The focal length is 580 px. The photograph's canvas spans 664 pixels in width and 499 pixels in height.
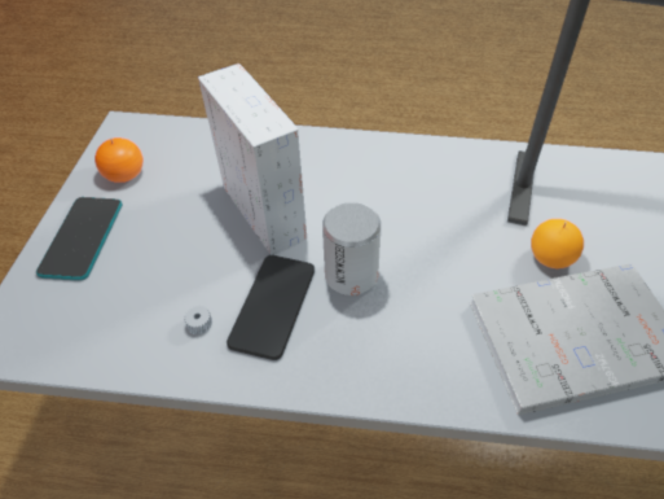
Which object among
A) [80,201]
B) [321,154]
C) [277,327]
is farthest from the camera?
[321,154]

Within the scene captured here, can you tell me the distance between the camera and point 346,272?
73.9cm

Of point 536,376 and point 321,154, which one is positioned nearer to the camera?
point 536,376

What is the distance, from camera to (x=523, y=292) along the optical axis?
753 mm

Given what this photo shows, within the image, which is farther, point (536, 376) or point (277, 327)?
point (277, 327)

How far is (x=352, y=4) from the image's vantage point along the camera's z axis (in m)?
2.576

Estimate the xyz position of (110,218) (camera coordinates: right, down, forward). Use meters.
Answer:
(-0.326, -0.046, 0.871)

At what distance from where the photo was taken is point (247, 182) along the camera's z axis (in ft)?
2.515

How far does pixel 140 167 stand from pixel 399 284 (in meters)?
0.445

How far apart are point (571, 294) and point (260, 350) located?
0.406 metres

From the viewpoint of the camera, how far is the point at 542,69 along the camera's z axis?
2230 mm

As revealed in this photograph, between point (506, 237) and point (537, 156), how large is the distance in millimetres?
128

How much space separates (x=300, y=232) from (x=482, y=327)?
281mm

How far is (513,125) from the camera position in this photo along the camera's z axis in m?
2.015

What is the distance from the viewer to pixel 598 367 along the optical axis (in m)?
0.682

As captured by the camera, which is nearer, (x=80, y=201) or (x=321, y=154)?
(x=80, y=201)

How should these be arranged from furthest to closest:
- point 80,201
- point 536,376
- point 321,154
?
point 321,154, point 80,201, point 536,376

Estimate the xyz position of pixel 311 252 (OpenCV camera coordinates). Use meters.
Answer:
(-0.029, 0.003, 0.831)

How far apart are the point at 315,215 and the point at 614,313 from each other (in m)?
0.433

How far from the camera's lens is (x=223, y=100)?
729 millimetres

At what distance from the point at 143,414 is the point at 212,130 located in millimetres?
828

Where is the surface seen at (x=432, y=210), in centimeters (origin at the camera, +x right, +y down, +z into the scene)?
(15.4, -5.9, 87.7)

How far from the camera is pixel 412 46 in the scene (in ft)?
7.713
